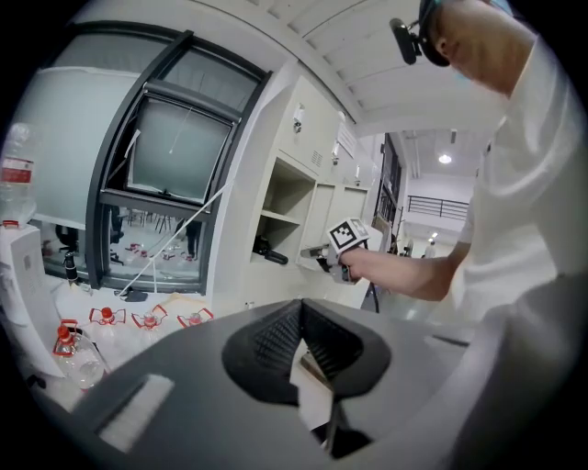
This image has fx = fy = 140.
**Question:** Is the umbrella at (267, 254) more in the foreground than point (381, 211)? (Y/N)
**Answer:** Y

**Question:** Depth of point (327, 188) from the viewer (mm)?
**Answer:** 633 mm, roughly.

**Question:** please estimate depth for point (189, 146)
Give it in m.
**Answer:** 0.839 m.

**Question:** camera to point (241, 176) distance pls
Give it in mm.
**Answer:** 662 mm from the camera.

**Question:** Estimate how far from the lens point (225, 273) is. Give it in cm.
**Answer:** Point (225, 273) sits about 61.3 cm away.

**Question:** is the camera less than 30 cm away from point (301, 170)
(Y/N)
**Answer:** N

